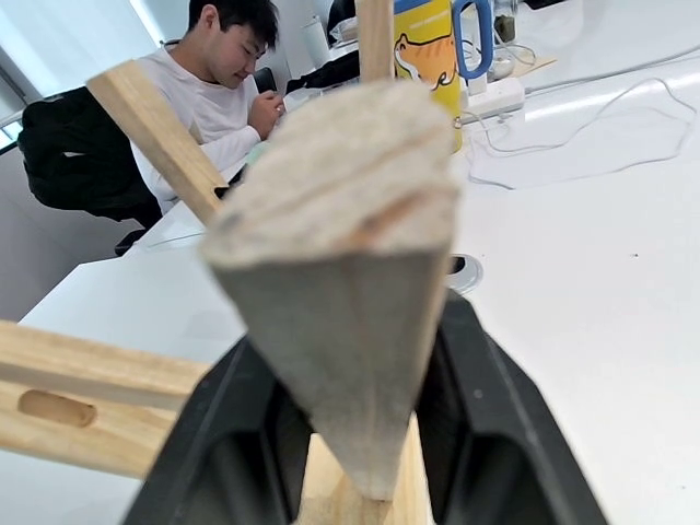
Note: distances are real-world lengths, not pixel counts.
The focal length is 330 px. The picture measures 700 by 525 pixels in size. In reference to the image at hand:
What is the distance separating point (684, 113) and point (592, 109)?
0.329 ft

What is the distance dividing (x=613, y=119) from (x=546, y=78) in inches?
8.27

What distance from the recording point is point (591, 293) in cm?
25.5

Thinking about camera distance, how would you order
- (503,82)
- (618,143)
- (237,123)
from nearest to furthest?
(618,143) < (503,82) < (237,123)

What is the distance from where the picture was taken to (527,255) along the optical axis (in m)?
0.305

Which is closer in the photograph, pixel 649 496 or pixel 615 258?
pixel 649 496

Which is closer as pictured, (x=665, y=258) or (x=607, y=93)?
(x=665, y=258)

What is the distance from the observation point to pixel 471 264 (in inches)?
12.50

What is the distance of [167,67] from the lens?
0.862 meters

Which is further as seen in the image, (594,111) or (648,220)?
(594,111)

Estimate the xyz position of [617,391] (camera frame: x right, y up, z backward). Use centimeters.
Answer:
(16.1, -6.9, -20.3)

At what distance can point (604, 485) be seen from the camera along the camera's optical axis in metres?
0.175

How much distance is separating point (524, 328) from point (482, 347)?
0.723ft

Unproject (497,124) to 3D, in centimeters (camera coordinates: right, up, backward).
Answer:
(21.9, 23.8, -51.4)

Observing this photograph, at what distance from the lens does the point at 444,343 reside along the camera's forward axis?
0.062 m

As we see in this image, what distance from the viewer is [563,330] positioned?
0.242 meters

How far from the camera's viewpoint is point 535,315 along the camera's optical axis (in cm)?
25.8

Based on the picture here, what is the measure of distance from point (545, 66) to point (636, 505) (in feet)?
2.289

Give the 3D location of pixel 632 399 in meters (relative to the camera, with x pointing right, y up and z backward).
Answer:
(0.165, -0.072, -0.197)

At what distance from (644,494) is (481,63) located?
532 mm

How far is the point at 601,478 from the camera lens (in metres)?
0.177

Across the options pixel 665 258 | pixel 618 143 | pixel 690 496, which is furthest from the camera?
pixel 618 143

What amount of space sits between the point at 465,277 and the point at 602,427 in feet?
0.496
